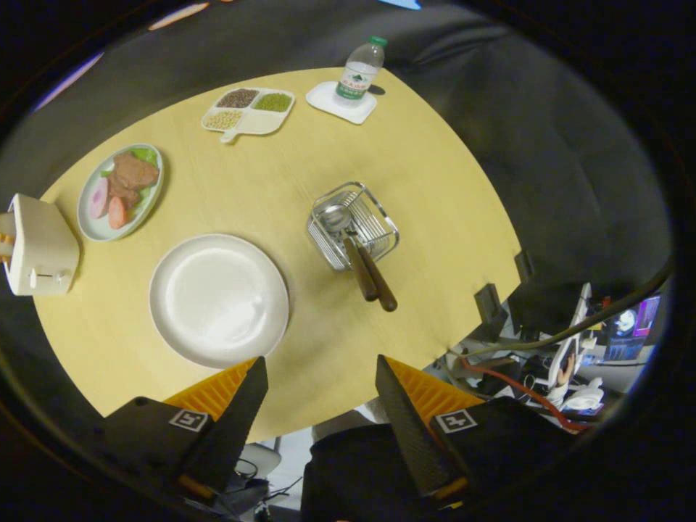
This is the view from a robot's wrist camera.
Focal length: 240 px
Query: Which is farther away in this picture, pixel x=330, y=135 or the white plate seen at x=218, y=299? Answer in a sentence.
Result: Between pixel x=330, y=135 and the white plate seen at x=218, y=299, the greater distance from the camera belongs to pixel x=330, y=135.
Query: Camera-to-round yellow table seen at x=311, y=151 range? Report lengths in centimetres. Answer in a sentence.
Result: The camera sees the round yellow table seen at x=311, y=151 at a depth of 37.8 cm.
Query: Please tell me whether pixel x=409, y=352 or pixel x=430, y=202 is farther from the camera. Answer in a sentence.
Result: Of pixel x=409, y=352 and pixel x=430, y=202, the camera is farther from pixel x=430, y=202.
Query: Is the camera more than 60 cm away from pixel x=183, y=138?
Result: no
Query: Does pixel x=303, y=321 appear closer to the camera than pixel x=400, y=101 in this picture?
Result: yes
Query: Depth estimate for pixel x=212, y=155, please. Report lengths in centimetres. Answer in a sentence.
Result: Measured from the camera, pixel x=212, y=155 is 32.5 cm away.
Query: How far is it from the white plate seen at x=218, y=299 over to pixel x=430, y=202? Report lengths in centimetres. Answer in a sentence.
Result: Taking depth into account, the white plate seen at x=218, y=299 and pixel x=430, y=202 are 40.7 cm apart.
